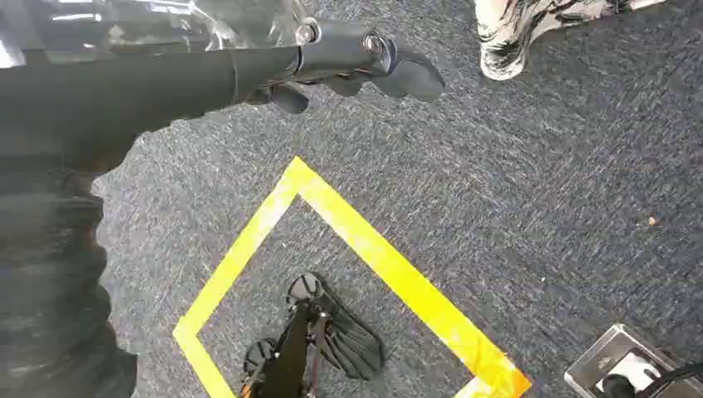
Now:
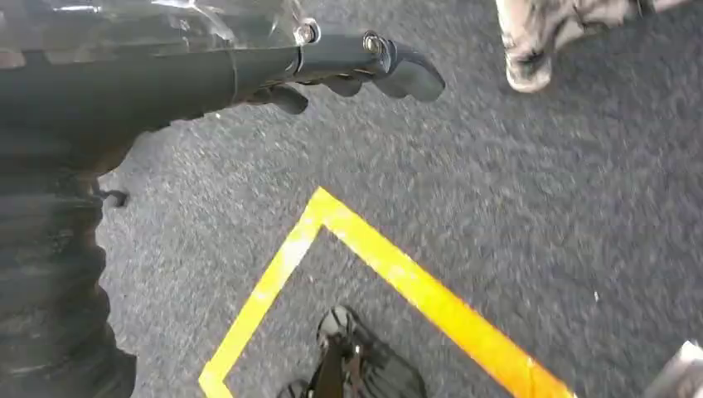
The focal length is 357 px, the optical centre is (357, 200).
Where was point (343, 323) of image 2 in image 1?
[312, 289]
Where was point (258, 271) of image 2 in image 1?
[232, 234]
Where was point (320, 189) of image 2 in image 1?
[296, 158]
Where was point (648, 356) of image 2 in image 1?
[580, 334]
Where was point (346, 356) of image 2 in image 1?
[312, 320]
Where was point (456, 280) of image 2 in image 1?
[420, 256]
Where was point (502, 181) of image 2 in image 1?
[472, 165]
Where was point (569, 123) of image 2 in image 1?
[539, 115]
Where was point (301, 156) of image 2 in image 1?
[279, 123]
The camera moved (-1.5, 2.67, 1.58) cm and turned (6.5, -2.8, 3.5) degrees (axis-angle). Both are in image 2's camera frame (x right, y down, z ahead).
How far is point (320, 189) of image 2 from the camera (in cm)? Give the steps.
Match in image 1: (296, 158)
Lens distortion: small
Corrected for the turn = (296, 158) rotated by (-6.5, 2.8, -3.5) degrees = (313, 202)
Shift in y = 202 - 189 = 13 px
Pixels from centre = 202 - 200 = 2 px
Depth = (focal length * move down - pixels from centre * move ahead) / shift = (357 * 2.67 - 2 * 1.58) / 13 = (953.19 - 3.16) / 13 = 950.03 / 13 = 73.1 cm
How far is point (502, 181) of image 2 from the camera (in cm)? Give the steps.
Match in image 1: (472, 165)
Lens distortion: small
Corrected for the turn = (472, 165) rotated by (-6.5, 2.8, -3.5) degrees = (490, 198)
Shift in y = 198 - 181 = 17 px
Pixels from centre = 198 - 200 = -2 px
Depth = (focal length * move down - pixels from centre * move ahead) / shift = (357 * 2.67 - (-2) * 1.58) / 17 = (953.19 - (-3.16)) / 17 = 956.35 / 17 = 56.3 cm
